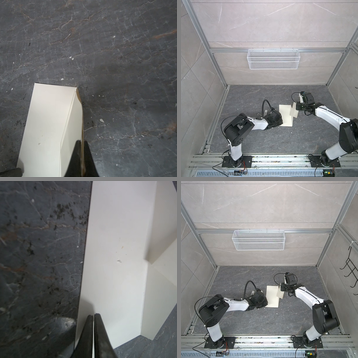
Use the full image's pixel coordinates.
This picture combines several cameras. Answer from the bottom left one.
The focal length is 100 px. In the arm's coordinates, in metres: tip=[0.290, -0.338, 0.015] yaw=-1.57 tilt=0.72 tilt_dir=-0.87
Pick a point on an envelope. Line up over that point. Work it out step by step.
Envelope: at (113, 257)
Spot straight below the gripper: (90, 319)
Offset right in the image ≈ 0.026 m
Offset up in the image ≈ 0.058 m
Image right, in the arm's axes = (cos(yaw), sin(yaw)) = (cos(-1.57), sin(-1.57)) = (0.001, -1.000)
Image up, in the arm's axes = (-sin(yaw), cos(yaw)) = (1.000, 0.001)
Move = offset right · image right + offset up · image up = 0.026 · (0.001, -1.000) + 0.058 · (1.000, 0.001) = (0.058, -0.026) m
New position = tip + move = (0.290, -0.338) + (0.058, -0.026) = (0.348, -0.364) m
Distance to move = √(0.058² + (-0.026)²) = 0.064 m
Lined up already (within 0.02 m)? 0.064 ≥ 0.02, so no
